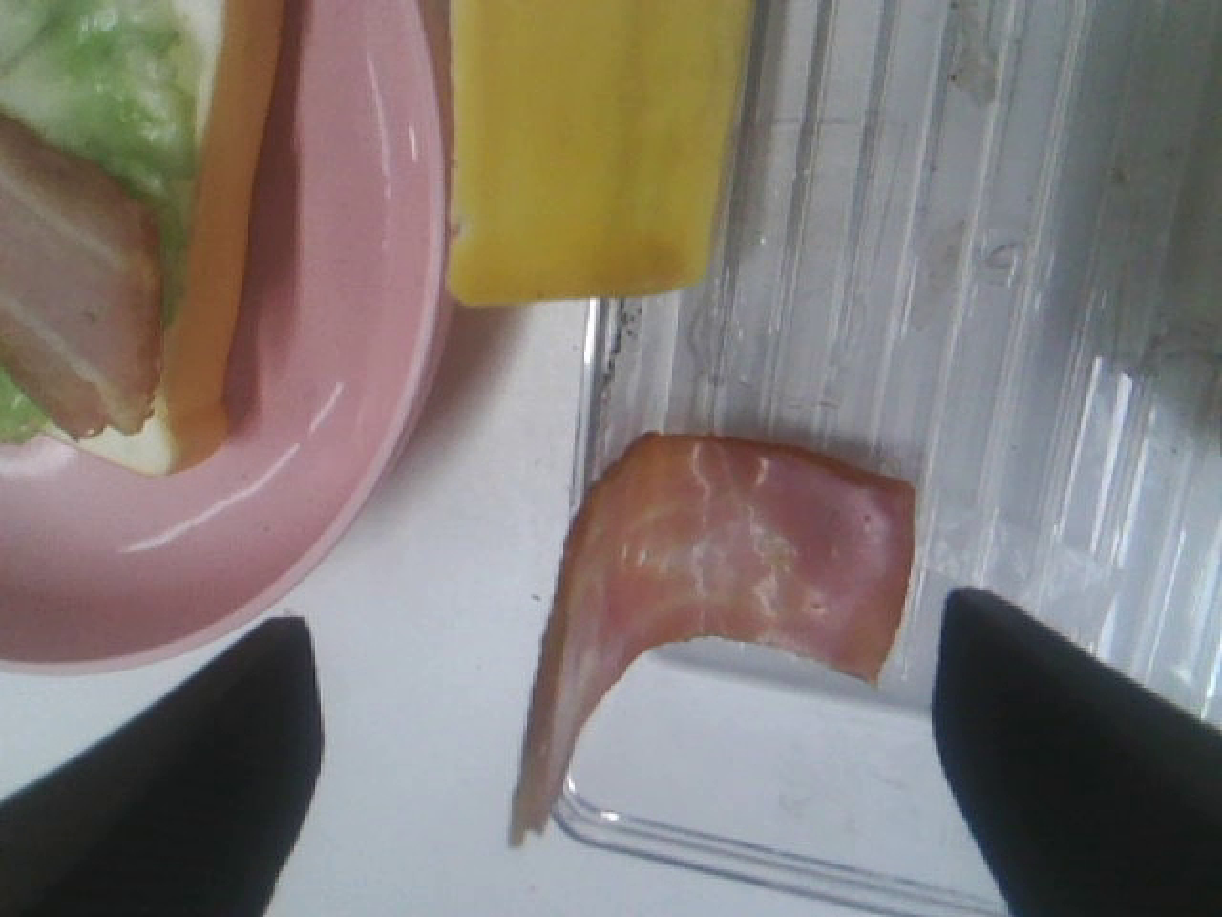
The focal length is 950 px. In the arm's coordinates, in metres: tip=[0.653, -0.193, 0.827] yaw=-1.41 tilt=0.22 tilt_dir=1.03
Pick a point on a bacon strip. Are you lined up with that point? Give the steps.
Bacon strip: at (79, 239)
Going straight down, the gripper lands at: (660, 518)
Gap right in the image ≈ -0.102 m
Gap up in the image ≈ 0.050 m
Image right, in the arm's axes = (cos(yaw), sin(yaw)) = (cos(-1.41), sin(-1.41)) = (0.160, -0.987)
Image up, in the arm's axes = (-sin(yaw), cos(yaw)) = (0.987, 0.160)
Move = gap right × image right + gap up × image up = -0.102 × (0.160, -0.987) + 0.050 × (0.987, 0.160) = (0.033, 0.109) m
Goal = tip + move = (0.653, -0.193) + (0.033, 0.109) = (0.686, -0.084) m
Length of the move = √(0.033² + 0.109²) = 0.114 m
Lined up (within 0.02 m)? 0.114 ≥ 0.02, so no
